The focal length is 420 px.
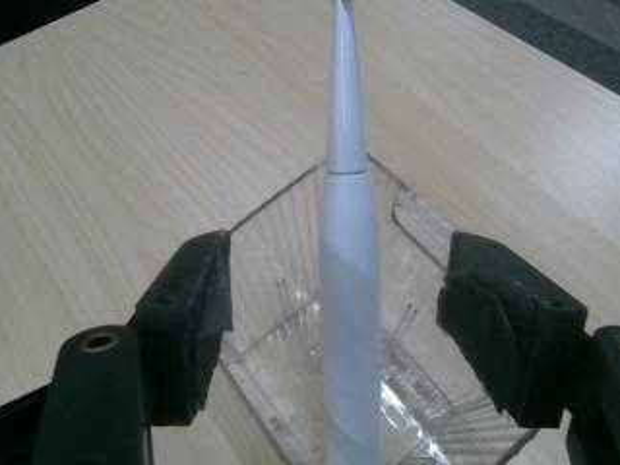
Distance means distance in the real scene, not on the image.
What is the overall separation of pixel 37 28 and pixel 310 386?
451mm

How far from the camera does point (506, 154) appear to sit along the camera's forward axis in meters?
0.305

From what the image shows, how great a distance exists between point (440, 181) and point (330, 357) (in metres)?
0.173

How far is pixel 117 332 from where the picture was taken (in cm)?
6.6

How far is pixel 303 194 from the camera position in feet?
0.547

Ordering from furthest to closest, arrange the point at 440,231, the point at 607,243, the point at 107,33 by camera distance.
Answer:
1. the point at 107,33
2. the point at 607,243
3. the point at 440,231

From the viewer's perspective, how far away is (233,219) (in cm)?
28.6

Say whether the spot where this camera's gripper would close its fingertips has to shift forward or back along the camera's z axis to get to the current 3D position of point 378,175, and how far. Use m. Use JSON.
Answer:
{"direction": "forward", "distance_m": 0.048}

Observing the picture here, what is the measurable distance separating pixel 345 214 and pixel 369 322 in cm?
4.4

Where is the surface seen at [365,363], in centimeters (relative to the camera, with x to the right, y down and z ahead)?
(2.2, 5.2, 16.7)

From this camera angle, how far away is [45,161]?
1.035 feet

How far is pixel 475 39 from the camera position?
365 mm

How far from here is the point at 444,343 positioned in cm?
23.8

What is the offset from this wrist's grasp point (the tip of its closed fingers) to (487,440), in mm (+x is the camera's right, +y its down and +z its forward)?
(56, 66, 35)

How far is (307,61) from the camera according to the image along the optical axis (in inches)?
14.18

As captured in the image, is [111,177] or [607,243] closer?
[607,243]

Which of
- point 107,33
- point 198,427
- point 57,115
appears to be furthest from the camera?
point 107,33

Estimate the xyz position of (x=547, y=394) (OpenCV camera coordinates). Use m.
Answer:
(0.041, 0.028, 0.074)

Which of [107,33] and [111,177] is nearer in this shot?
[111,177]

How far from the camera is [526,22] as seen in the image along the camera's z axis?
121.7 cm

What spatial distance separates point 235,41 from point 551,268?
0.311 metres

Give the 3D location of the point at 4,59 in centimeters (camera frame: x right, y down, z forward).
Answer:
(-28.0, -15.9, 37.6)

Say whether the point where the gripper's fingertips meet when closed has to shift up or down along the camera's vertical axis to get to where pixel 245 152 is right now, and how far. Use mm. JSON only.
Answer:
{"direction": "up", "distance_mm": 67}

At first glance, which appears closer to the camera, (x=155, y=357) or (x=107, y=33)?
(x=155, y=357)

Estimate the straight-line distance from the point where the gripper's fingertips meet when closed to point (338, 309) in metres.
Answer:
0.055

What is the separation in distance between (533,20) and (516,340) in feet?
4.719

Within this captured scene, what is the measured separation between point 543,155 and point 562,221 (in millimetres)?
54
